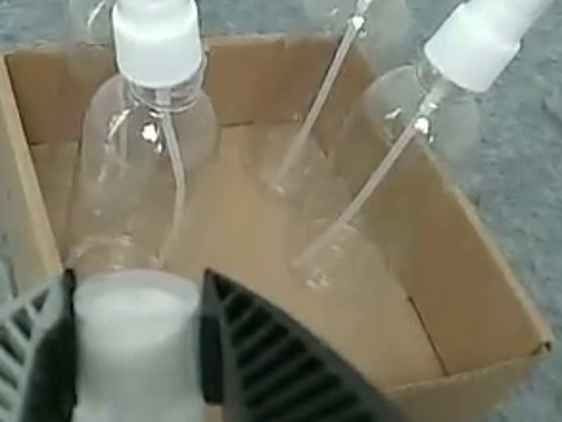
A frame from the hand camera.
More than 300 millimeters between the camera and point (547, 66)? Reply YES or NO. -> YES
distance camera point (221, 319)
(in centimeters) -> Looking through the camera, point (221, 319) is about 11.9 centimeters away.
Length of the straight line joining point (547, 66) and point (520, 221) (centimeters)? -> The 3D distance between point (547, 66) and point (520, 221) comes to 10.3 centimeters.
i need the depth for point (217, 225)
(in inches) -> The distance from the camera to point (217, 225) is 13.0 inches.
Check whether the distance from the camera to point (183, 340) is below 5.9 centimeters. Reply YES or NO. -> NO
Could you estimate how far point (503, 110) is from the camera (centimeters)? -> From where the picture was taken, point (503, 110) is about 40.5 centimeters away.
